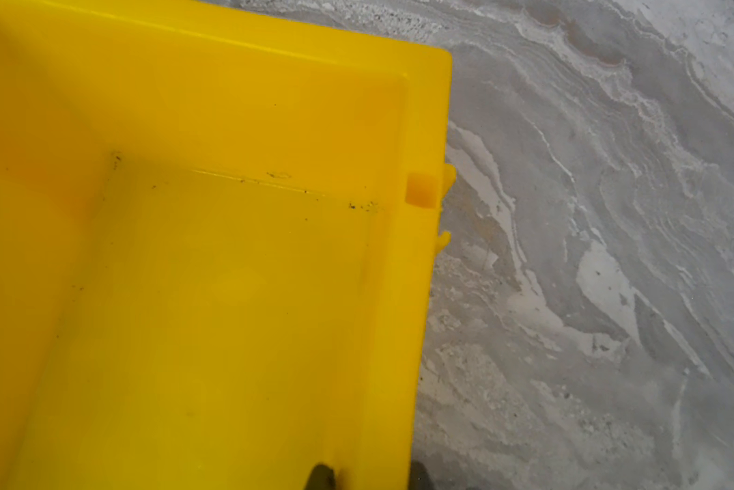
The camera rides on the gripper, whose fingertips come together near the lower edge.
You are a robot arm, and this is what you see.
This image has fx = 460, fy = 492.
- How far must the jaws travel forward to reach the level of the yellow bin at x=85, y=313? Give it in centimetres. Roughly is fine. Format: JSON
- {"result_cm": 6}
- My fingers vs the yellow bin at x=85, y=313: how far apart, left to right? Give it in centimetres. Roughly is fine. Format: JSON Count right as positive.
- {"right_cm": -9}
